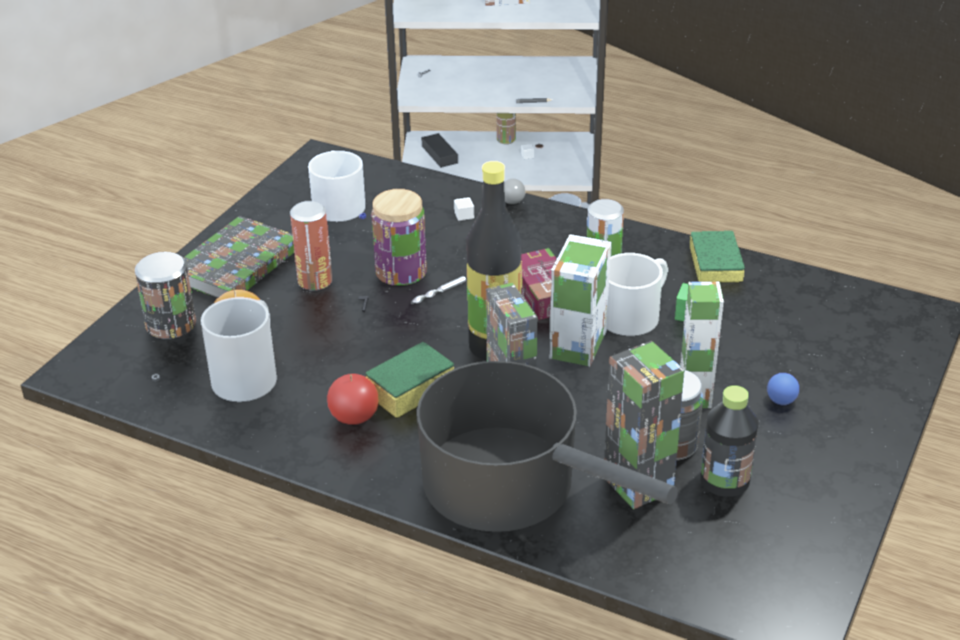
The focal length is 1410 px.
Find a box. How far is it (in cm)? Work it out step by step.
Position in the image: (579, 300)
Endpoints: (575, 363), (582, 237)
Size in pixels = sqrt((582 - 575)^2 + (363 - 237)^2) = 126 px
Actual size ≈ 18.2 cm
Distance from the camera = focal length * actual size / size in pixels = 1410 * 18.2 / 126 = 203.7 cm
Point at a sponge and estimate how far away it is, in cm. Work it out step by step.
Position in the image: (407, 377)
Endpoints: (378, 396), (447, 359)
Size in pixels = sqrt((447 - 378)^2 + (396 - 359)^2) = 78 px
Actual size ≈ 11.1 cm
Distance from the camera = focal length * actual size / size in pixels = 1410 * 11.1 / 78 = 200.7 cm
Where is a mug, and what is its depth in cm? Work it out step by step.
Position in the image: (637, 301)
Endpoints: (634, 334), (639, 254)
Size in pixels = sqrt((639 - 634)^2 + (334 - 254)^2) = 80 px
Actual size ≈ 12.2 cm
Distance from the camera = focal length * actual size / size in pixels = 1410 * 12.2 / 80 = 215.0 cm
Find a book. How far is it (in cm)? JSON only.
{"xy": [237, 257], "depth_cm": 221.3}
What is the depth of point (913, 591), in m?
2.886
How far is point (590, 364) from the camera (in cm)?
202.0
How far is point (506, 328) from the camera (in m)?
1.841
